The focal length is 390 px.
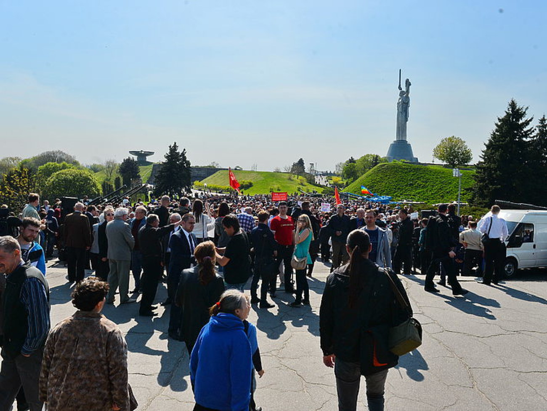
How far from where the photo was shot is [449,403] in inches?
171

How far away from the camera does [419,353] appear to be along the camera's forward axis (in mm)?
5719

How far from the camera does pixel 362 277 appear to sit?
10.5ft

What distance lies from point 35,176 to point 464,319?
1841 inches

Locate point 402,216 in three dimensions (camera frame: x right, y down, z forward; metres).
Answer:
(3.76, 0.32, 11.41)

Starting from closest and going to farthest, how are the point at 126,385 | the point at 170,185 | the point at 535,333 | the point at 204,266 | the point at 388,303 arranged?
the point at 126,385, the point at 388,303, the point at 204,266, the point at 535,333, the point at 170,185

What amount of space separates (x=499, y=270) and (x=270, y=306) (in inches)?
240

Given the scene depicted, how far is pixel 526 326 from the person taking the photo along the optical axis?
6867 millimetres

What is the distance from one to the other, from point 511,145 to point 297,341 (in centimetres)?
3953

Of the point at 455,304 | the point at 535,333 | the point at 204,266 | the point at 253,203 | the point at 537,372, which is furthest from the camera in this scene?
the point at 253,203

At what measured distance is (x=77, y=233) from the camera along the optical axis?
8.59 metres

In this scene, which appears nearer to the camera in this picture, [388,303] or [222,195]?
[388,303]

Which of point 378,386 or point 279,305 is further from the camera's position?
point 279,305

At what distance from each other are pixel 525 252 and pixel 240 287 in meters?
10.1

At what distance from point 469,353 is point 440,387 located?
1301 mm

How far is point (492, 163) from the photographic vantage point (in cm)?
3803

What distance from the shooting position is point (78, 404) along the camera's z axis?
102 inches

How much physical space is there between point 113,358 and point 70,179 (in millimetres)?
66079

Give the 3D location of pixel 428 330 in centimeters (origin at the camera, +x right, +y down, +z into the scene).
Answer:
(262, 210, 659)

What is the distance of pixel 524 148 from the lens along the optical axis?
3781 centimetres

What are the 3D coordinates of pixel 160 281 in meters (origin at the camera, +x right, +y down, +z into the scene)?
(-2.81, 1.89, 9.73)

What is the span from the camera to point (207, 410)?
2.76 meters

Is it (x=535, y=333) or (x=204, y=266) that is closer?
(x=204, y=266)
